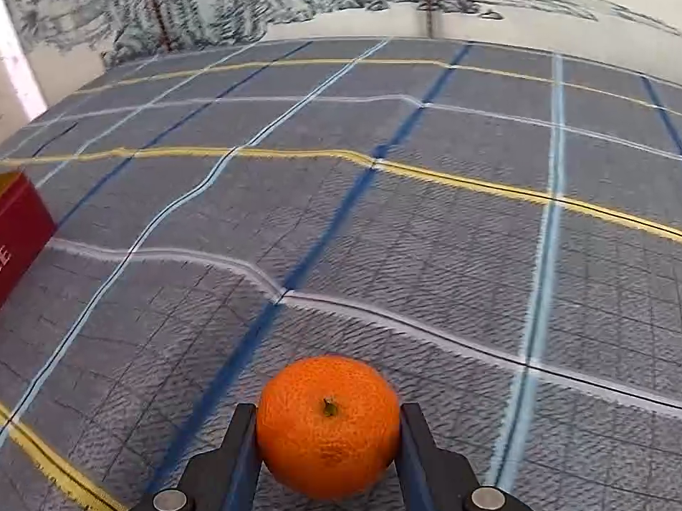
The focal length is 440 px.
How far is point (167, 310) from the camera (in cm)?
19.1
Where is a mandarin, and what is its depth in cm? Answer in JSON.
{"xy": [329, 426], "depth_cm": 10.1}
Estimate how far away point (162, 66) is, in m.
0.567
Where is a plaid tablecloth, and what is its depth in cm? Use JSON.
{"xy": [546, 283], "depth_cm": 17.1}
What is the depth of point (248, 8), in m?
0.615
